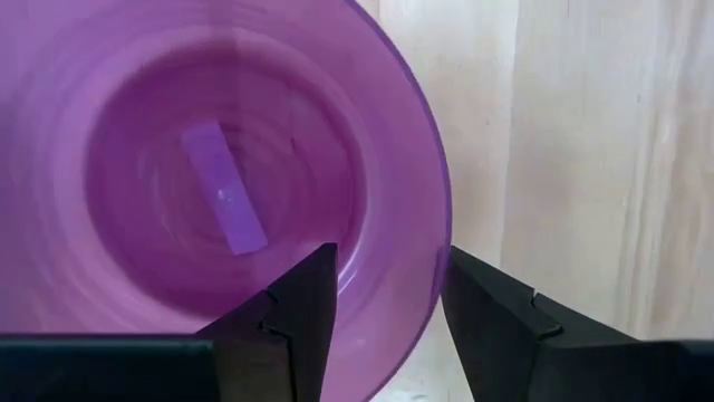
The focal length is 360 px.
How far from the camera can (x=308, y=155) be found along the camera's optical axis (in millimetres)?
122

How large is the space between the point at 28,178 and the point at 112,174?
26 mm

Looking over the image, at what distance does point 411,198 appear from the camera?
127mm

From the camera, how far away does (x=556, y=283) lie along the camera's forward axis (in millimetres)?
139

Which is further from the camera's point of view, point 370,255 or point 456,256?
point 370,255

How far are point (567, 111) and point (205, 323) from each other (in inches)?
5.89

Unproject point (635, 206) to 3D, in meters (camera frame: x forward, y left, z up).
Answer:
(0.134, -0.103, -0.001)

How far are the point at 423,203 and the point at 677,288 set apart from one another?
0.364 ft

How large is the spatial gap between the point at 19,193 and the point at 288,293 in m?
0.110

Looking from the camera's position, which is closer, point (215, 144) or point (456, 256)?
point (456, 256)

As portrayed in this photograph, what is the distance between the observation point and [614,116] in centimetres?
12.6

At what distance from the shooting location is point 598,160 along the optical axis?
12.9cm

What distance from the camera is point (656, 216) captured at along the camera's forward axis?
135mm

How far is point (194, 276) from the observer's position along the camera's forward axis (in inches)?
5.08

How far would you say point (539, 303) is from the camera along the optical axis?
0.230 ft

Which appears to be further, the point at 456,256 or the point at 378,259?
the point at 378,259

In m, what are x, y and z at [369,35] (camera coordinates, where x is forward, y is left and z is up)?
(0.114, -0.003, 0.053)

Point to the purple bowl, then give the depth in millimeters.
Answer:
(301, 168), 123 millimeters
